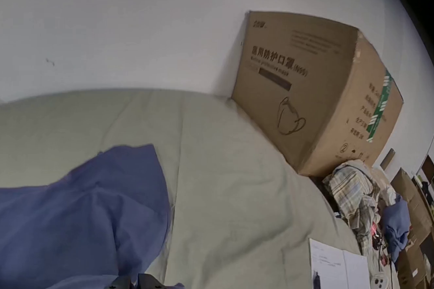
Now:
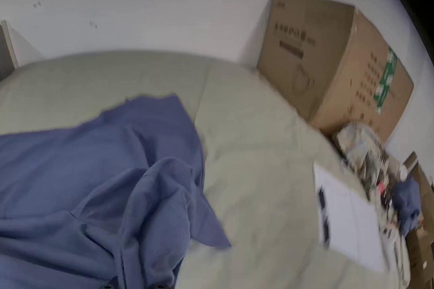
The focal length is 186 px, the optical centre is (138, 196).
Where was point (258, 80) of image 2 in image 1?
[236, 117]
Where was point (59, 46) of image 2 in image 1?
[15, 88]
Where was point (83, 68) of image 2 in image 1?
[37, 124]
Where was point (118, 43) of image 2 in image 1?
[78, 82]
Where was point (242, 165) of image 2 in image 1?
[232, 282]
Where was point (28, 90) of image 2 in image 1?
out of view
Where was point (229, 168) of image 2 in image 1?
out of view
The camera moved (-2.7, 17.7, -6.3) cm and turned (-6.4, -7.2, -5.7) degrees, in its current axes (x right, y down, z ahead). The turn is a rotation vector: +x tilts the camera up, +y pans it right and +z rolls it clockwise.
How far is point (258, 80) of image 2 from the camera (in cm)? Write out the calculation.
Same point in image 1: (236, 117)
Lens distortion: too large to triangulate
Depth ≈ 61.3 cm
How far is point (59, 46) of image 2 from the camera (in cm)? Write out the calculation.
Same point in image 1: (15, 88)
Lens distortion: too large to triangulate
Depth ≈ 81.9 cm
